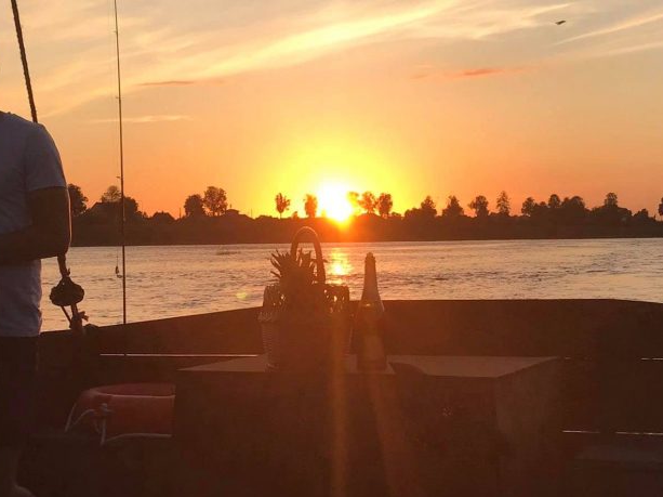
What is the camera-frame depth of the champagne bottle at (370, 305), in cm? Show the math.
Opposite edges: (367, 252), (374, 372)
True size across the view ≈ 37.7 cm
Size in pixels = √((374 − 367)² + (372 − 252)²) = 120 px
Focal length ≈ 1150 px
Distance from the camera = focal length × true size / size in pixels = 1150 × 37.7 / 120 = 361.3 cm
